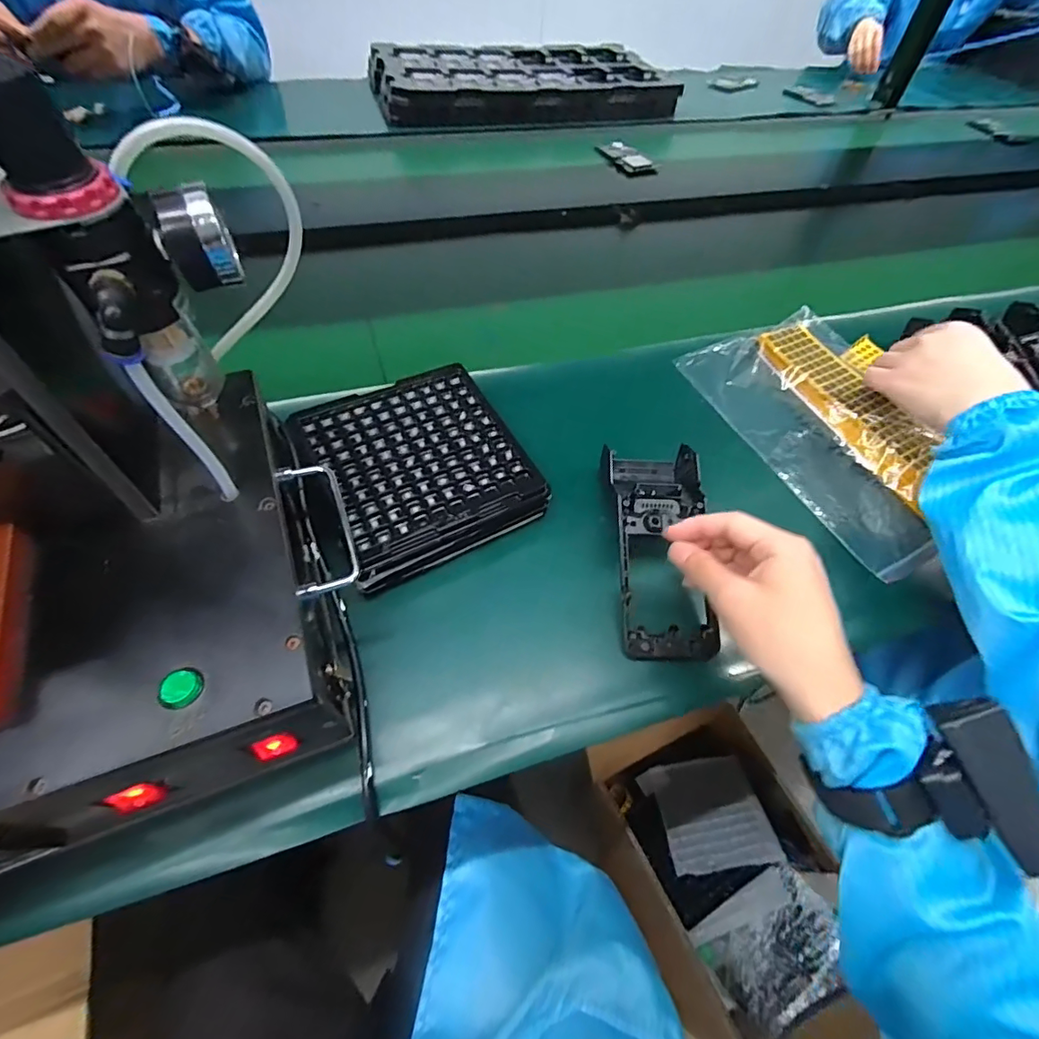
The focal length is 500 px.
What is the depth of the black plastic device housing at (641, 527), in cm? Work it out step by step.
Edges: (649, 459), (675, 662)
Physical size ≈ 16.4 cm
Size in pixels = √((675 - 649)² + (662 - 459)²) = 205 px
Distance = focal length · physical size / size in pixels = 500 · 16.4 / 205 = 40.0 cm
